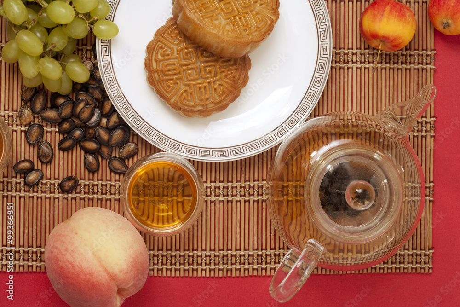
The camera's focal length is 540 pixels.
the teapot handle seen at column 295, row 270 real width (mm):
20
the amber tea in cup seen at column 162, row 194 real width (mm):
64
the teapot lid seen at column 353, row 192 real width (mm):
64
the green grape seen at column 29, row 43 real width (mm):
15
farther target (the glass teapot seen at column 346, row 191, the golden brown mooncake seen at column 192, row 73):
golden brown mooncake
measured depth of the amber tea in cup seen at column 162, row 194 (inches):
16.9
